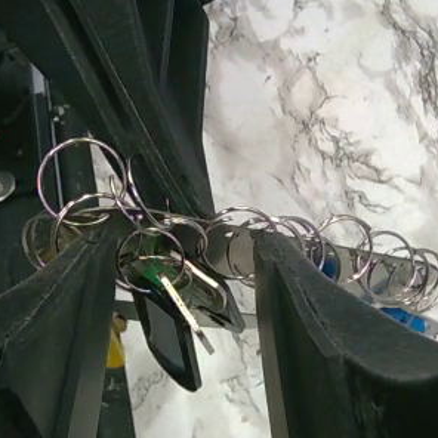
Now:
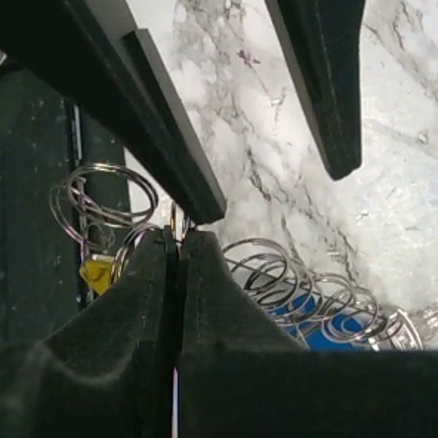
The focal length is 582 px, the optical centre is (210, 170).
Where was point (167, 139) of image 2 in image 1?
moved
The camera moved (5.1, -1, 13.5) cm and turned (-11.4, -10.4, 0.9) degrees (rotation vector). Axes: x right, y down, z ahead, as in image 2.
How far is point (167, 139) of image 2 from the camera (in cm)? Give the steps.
Same point in image 1: it moved, so can't triangulate
Depth by eye ≈ 11.4 cm
